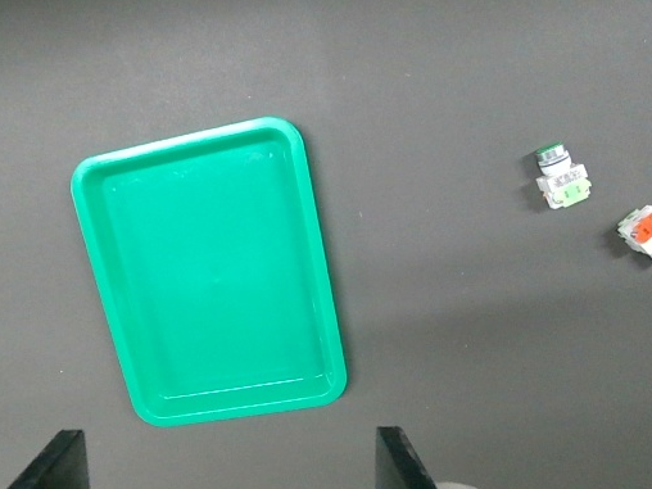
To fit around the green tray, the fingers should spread 26.3 centimeters.
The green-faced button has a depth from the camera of 50.7 centimeters.
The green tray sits 58.8 centimeters from the camera.
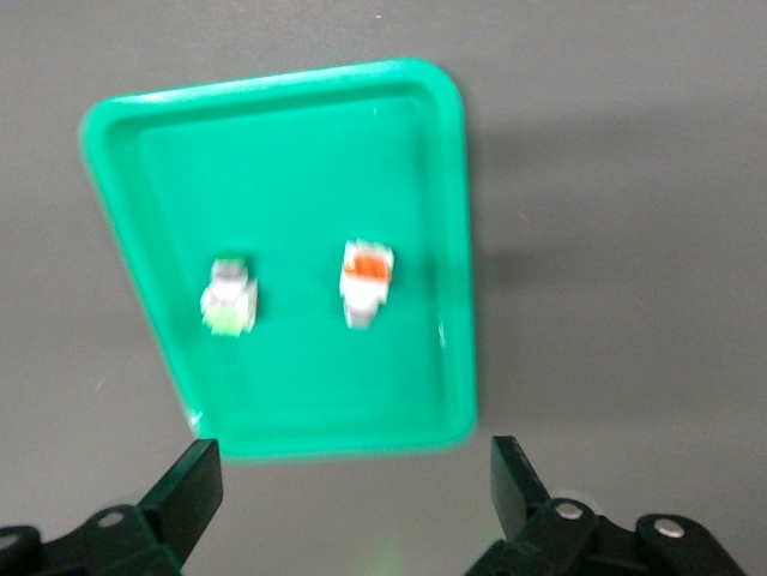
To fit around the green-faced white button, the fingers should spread 4.4 centimeters.
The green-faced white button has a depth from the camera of 37.6 centimeters.
